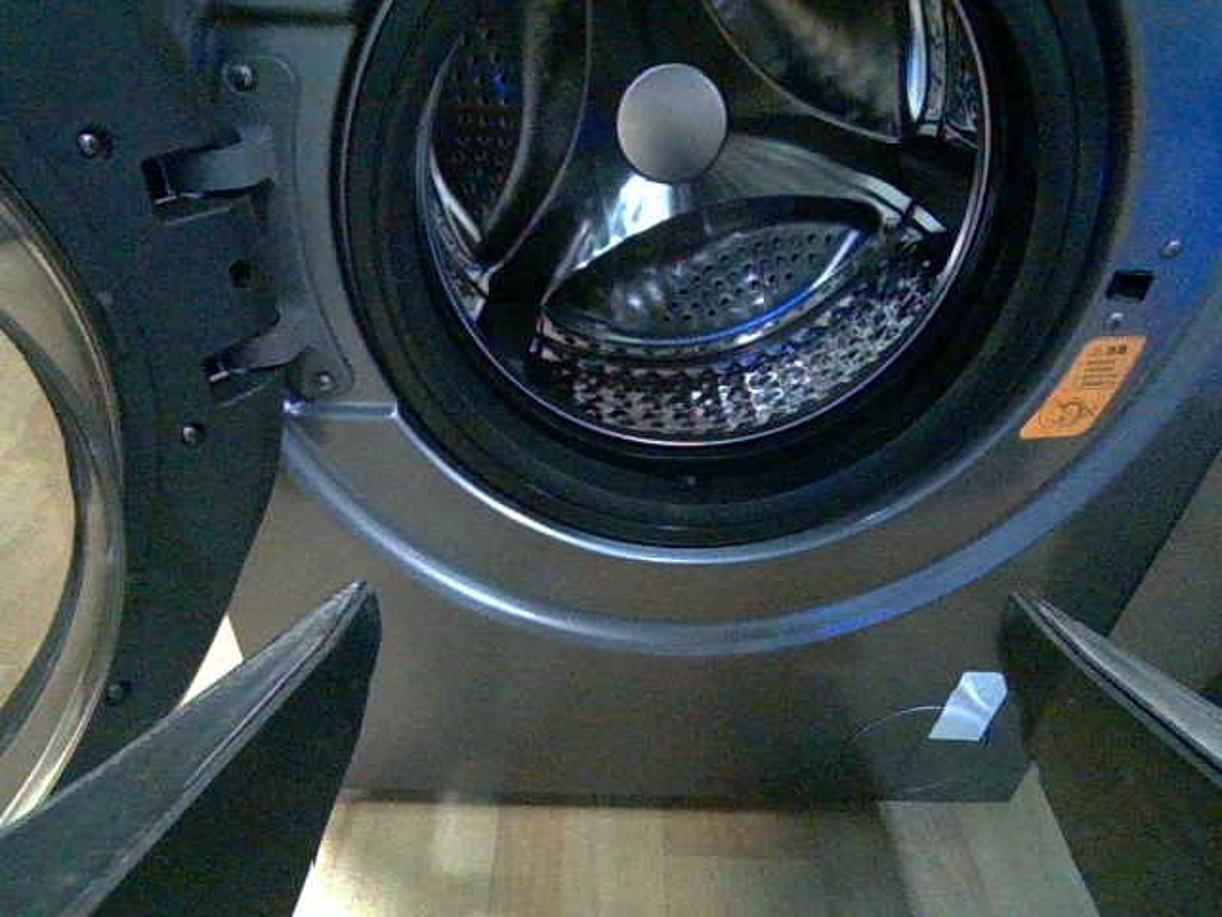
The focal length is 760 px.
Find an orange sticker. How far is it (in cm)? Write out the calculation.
Location: (1104, 362)
Opposite edges: (1049, 437), (1125, 337)
Apparent size = √((1125 - 1049)² + (437 - 337)²) = 126 px
Physical size ≈ 6.4 cm
Distance from the camera = focal length × physical size / apparent size = 760 × 6.4 / 126 = 38.6 cm
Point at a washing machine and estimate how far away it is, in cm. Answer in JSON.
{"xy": [613, 472], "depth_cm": 50.0}
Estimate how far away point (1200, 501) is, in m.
0.457
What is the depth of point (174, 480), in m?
0.328
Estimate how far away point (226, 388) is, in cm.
34.9
